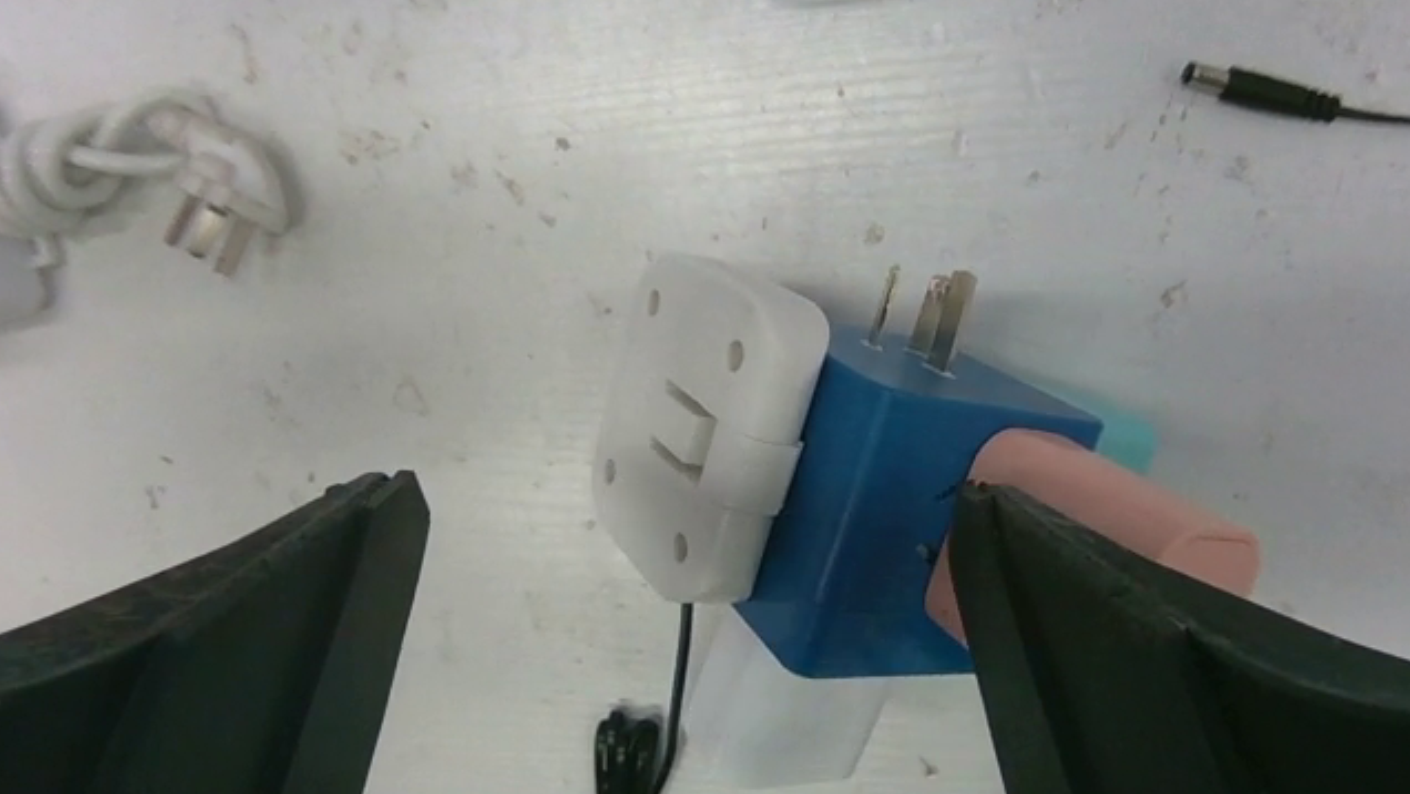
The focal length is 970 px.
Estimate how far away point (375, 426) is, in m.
0.314
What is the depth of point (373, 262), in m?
0.305
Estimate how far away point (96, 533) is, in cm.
35.3
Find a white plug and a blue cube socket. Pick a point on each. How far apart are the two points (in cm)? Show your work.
White plug: pixel (726, 340), depth ≈ 18.4 cm
Blue cube socket: pixel (901, 418), depth ≈ 17.1 cm
Gap in the image plane ≈ 3.4 cm
Depth gap = 18.4 - 17.1 = 1.3 cm
Distance = sqrt(gap in the image plane^2 + depth gap^2) = sqrt(3.4^2 + 1.3^2) = 3.6 cm
